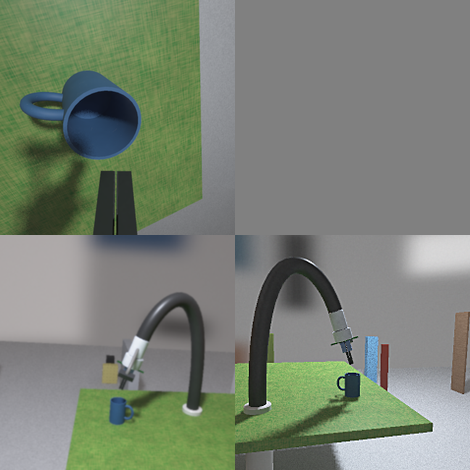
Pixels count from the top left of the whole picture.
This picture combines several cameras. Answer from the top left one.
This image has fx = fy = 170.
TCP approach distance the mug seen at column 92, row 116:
13.1 centimetres.
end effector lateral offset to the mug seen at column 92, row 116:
Left 3.4 centimetres.
